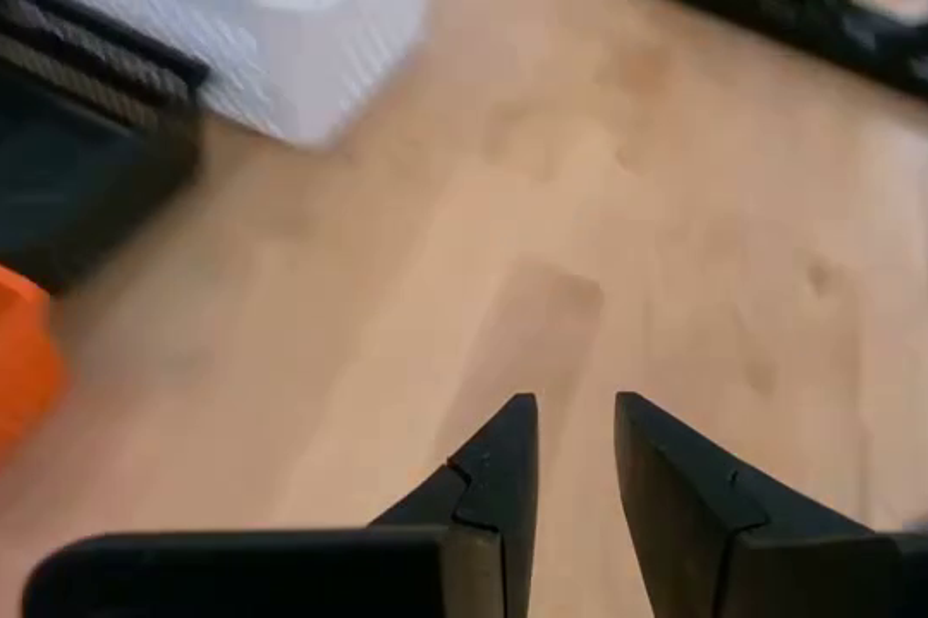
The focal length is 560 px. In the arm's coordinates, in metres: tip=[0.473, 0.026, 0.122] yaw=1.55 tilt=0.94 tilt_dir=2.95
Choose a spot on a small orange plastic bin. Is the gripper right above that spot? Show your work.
Small orange plastic bin: pixel (14, 366)
Where the gripper would land: (476, 537)
Offset right in the image ≈ -0.152 m
Offset up in the image ≈ 0.035 m
Image right, in the arm's axes = (cos(yaw), sin(yaw)) = (cos(1.55), sin(1.55)) = (0.021, 1.000)
Image up, in the arm's axes = (-sin(yaw), cos(yaw)) = (-1.000, 0.021)
Move = offset right · image right + offset up · image up = -0.152 · (0.021, 1.000) + 0.035 · (-1.000, 0.021) = (-0.038, -0.151) m
Target = tip + move = (0.473, 0.026) + (-0.038, -0.151) = (0.435, -0.125) m
Length of the move = √((-0.038)² + (-0.151)²) = 0.156 m
Lined up (within 0.02 m)? 0.156 ≥ 0.02, so no
